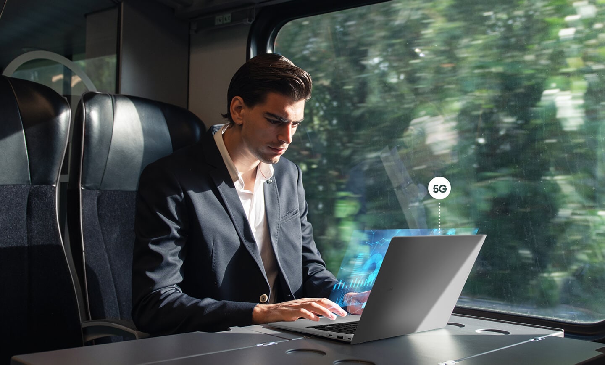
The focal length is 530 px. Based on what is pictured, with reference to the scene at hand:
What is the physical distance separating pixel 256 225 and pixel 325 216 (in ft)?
1.55

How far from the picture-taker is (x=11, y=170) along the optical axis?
4.67 feet

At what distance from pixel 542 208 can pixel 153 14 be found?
1802mm

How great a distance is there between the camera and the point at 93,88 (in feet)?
7.13

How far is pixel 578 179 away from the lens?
1584 millimetres

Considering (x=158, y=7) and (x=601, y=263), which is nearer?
(x=601, y=263)

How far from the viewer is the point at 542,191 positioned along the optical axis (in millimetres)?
1637

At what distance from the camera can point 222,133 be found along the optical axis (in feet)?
5.91

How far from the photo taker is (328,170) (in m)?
2.13

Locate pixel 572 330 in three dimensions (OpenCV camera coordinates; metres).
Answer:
(0.81, 0.44, 1.58)

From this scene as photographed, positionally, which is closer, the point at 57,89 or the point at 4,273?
the point at 4,273

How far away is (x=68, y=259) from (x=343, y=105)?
49.0 inches

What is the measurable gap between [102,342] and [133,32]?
1.32m

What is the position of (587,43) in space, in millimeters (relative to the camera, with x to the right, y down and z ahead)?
(857, -419, 1591)

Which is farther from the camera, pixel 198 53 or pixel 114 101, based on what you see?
pixel 198 53

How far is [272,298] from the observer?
171 centimetres

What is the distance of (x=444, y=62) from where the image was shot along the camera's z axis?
6.06 ft

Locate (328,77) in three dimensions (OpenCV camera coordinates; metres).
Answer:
(0.11, -0.43, 2.16)

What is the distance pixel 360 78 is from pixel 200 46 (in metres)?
0.87

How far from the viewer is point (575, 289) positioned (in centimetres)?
158

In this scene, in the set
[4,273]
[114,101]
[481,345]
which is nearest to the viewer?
[481,345]

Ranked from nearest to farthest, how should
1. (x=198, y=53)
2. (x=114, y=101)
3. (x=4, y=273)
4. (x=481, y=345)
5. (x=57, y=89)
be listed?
(x=481, y=345)
(x=4, y=273)
(x=114, y=101)
(x=57, y=89)
(x=198, y=53)

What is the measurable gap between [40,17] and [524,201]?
1867mm
